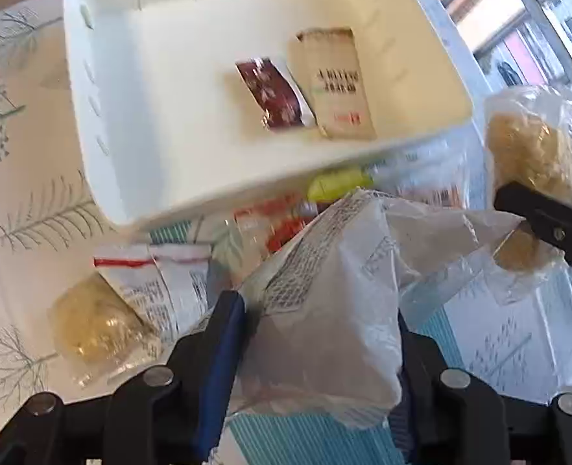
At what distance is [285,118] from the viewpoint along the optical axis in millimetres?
352

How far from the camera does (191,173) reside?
331 mm

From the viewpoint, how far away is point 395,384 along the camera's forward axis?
0.247ft

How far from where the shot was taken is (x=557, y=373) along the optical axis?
0.393 m

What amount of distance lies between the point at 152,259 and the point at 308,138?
17.8 centimetres

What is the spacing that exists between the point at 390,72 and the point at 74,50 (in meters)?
0.310

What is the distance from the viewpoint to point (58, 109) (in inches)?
12.29

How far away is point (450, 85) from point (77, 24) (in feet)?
1.077

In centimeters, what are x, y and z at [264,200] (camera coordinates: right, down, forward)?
(-1.7, -2.5, 31.9)

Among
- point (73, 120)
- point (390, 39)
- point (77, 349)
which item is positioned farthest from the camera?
point (390, 39)

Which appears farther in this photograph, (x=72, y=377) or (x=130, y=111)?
(x=130, y=111)

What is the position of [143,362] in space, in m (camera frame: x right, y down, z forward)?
(-0.105, 0.097, 0.272)

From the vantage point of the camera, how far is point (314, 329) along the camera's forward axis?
9.0cm

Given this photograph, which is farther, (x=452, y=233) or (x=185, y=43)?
(x=185, y=43)

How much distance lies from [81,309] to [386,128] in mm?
320

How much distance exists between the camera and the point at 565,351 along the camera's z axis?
40.2cm

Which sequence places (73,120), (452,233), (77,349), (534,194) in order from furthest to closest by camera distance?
(73,120) → (77,349) → (534,194) → (452,233)

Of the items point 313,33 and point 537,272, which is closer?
point 537,272

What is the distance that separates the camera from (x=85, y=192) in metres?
0.309

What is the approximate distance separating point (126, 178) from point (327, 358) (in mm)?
278

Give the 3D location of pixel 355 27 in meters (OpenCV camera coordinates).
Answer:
(0.076, -0.225, 0.397)

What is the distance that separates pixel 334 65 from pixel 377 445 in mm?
374

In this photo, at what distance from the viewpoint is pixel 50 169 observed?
0.995 ft
